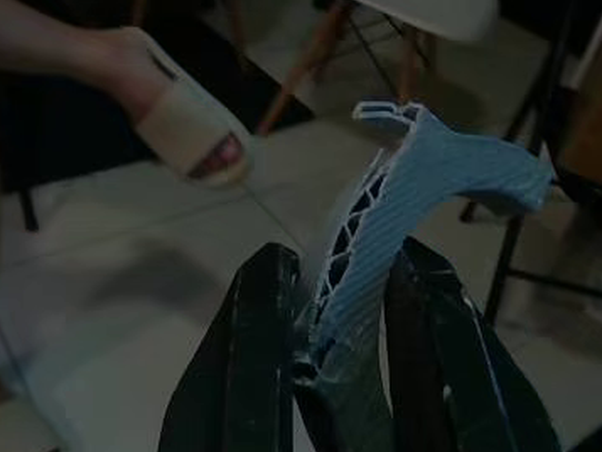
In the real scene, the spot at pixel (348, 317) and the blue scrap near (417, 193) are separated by 0.02 m, point to point.
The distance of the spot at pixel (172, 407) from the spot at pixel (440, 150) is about 0.05 m.
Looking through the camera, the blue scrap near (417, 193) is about 0.09 m away.
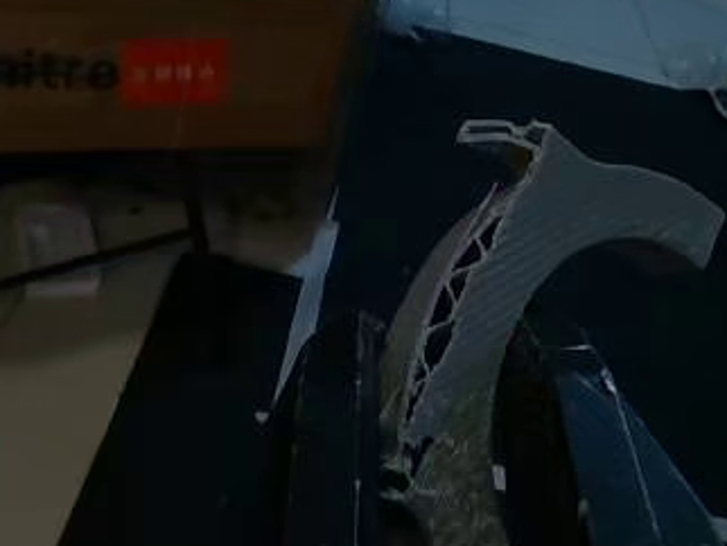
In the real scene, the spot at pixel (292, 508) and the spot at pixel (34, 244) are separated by 1.28 m, point to point.
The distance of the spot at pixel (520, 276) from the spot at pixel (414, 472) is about 0.02 m.
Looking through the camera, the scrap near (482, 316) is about 0.09 m away.
